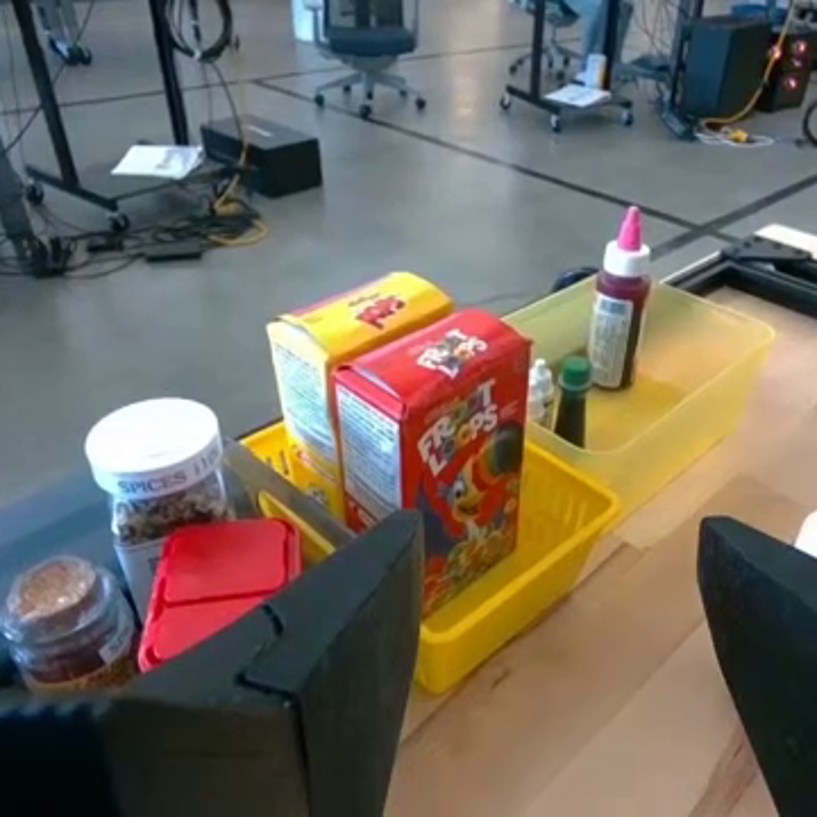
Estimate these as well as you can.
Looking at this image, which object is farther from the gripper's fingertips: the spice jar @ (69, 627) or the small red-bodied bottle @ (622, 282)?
the small red-bodied bottle
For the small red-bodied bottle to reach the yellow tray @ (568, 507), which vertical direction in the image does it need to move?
down
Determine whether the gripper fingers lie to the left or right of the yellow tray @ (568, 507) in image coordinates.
left
